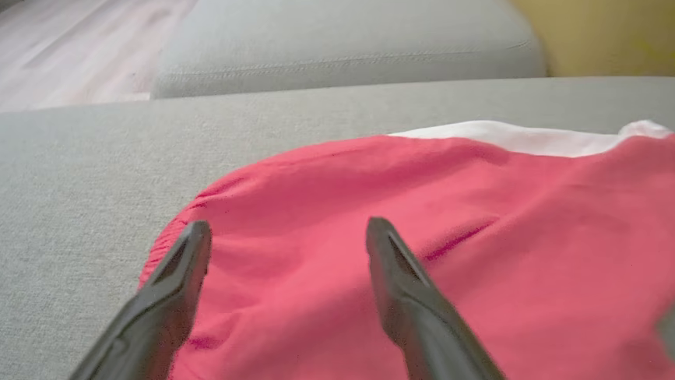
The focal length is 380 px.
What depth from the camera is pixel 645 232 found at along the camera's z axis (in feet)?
0.646

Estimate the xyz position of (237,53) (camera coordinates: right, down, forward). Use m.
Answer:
(-0.138, -0.187, 0.519)

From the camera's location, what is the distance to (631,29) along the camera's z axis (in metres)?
0.464

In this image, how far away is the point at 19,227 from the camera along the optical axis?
227 mm

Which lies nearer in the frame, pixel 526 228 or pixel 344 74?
pixel 526 228

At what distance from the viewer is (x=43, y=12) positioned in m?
2.037

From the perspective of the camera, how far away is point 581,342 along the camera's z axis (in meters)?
0.155

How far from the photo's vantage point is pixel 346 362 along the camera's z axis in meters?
0.141

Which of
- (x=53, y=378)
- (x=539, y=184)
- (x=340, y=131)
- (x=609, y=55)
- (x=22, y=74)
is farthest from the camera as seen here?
(x=22, y=74)

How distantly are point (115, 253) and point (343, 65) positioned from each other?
38.5 cm

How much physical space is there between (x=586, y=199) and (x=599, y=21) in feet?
1.281

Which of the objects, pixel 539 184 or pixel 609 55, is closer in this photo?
pixel 539 184

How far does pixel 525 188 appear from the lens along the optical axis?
0.213 meters

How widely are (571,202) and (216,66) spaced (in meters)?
0.453

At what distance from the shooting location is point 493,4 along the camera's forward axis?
23.20 inches

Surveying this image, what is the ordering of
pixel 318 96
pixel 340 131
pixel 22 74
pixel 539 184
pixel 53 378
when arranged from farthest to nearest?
pixel 22 74
pixel 318 96
pixel 340 131
pixel 539 184
pixel 53 378

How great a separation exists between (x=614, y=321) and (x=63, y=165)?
13.94 inches

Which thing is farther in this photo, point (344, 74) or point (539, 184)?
point (344, 74)

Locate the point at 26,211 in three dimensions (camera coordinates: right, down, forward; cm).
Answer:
(-21.6, 1.5, 23.9)

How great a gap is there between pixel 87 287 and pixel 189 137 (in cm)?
14.8

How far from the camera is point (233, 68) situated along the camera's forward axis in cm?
51.1

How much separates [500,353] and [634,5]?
473mm

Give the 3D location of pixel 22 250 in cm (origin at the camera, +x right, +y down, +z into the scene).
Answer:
(-19.6, 3.8, 21.3)
